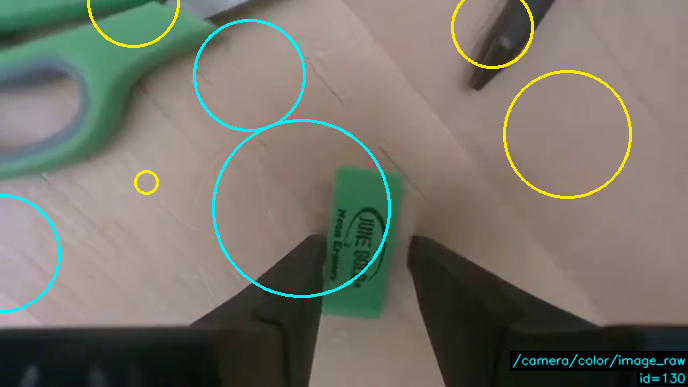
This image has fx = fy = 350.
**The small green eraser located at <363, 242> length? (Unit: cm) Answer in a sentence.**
I'd say 4.2 centimetres.

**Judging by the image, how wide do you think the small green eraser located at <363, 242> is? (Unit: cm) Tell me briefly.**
Around 1.9 centimetres, I'd say.

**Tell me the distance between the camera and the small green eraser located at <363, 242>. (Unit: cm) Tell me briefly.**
Roughly 9.6 centimetres.

